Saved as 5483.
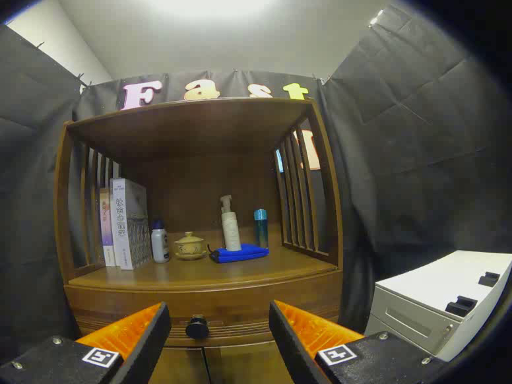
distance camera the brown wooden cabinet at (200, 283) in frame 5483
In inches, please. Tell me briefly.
The depth is 13.1 inches.

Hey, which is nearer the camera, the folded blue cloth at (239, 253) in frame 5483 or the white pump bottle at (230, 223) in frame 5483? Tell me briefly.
Pretty sure it's the folded blue cloth.

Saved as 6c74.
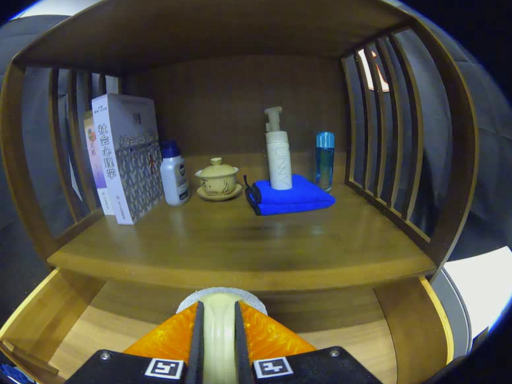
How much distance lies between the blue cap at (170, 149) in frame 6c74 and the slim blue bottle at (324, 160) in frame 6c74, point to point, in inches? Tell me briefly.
approx 11.1 inches

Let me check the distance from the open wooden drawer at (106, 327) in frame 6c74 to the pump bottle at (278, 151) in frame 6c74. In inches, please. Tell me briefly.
About 17.9 inches apart.

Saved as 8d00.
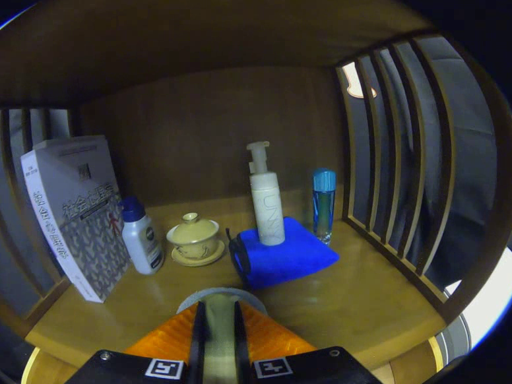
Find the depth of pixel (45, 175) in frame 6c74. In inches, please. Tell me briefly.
About 8.0 inches.

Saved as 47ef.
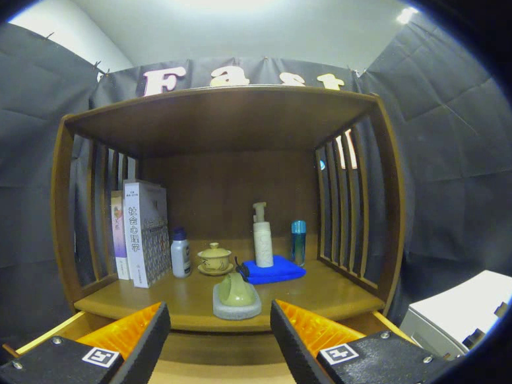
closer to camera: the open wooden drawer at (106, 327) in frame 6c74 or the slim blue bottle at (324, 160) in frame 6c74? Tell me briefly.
Looks like the open wooden drawer.

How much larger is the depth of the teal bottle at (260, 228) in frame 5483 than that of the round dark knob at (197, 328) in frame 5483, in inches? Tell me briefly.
The teal bottle at (260, 228) in frame 5483 is 13.8 inches farther back.

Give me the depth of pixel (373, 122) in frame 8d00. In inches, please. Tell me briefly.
That's 11.0 inches.

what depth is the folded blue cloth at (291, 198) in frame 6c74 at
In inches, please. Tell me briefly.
13.8 inches, roughly.

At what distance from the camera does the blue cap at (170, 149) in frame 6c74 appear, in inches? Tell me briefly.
The camera is 13.8 inches from the blue cap at (170, 149) in frame 6c74.

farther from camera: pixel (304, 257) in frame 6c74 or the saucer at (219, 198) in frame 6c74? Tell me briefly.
The saucer at (219, 198) in frame 6c74 lies farther out.

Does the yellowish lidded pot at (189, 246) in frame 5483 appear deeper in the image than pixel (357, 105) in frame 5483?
no

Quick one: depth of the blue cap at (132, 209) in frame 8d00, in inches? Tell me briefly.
About 10.0 inches.

